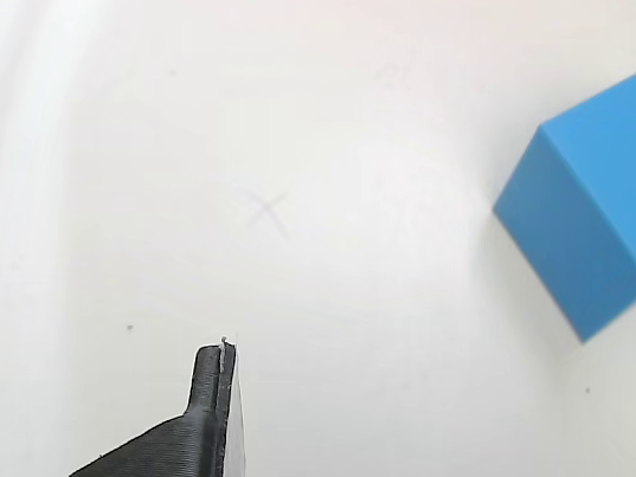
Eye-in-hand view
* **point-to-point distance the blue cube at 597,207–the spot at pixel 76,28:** 18.2 cm
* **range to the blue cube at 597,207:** 18.6 cm
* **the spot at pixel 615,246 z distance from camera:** 18.7 cm
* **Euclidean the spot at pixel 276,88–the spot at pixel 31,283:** 9.9 cm
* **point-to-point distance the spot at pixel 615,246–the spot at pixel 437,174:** 7.7 cm
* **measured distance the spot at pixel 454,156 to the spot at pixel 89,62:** 12.4 cm
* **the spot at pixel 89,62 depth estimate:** 25.9 cm
